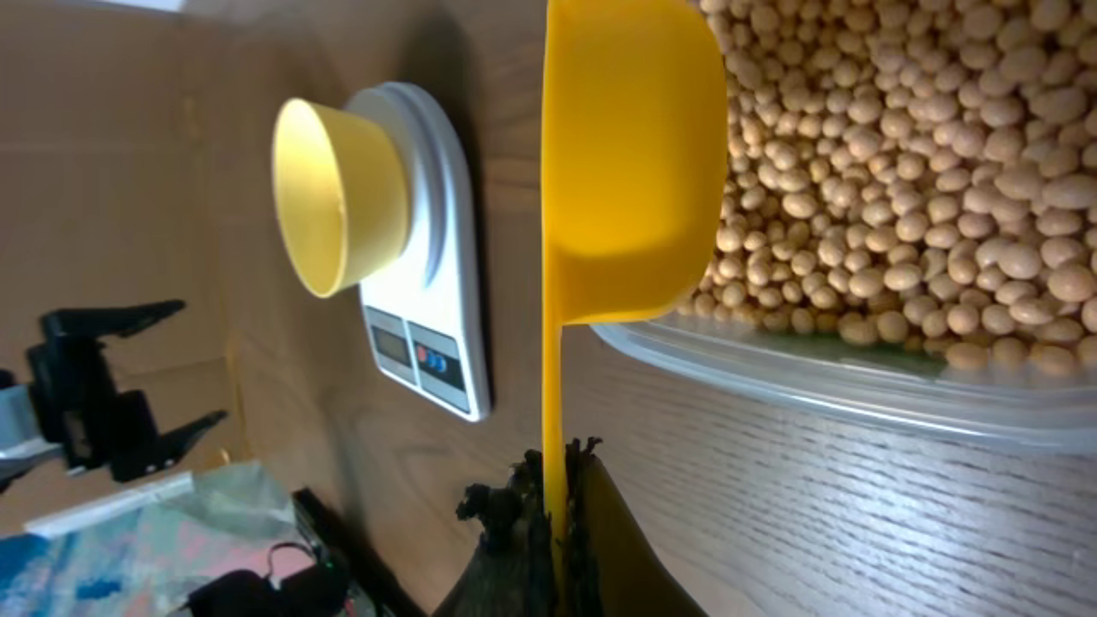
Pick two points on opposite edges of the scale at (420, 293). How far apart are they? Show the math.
Physical size: about 21.6 cm
Edge pixels: (402, 83), (429, 397)
Size in pixels = sqrt((429 - 402)^2 + (397 - 83)^2) = 315 px
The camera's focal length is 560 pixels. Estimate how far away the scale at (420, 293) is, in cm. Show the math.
Depth = focal length * physical size / size in pixels = 560 * 21.6 / 315 = 38.4 cm
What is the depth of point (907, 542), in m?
0.19
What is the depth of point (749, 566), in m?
0.24
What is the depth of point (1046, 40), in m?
0.11
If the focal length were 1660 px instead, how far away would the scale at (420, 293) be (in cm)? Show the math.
Depth = focal length * physical size / size in pixels = 1660 * 21.6 / 315 = 113.8 cm
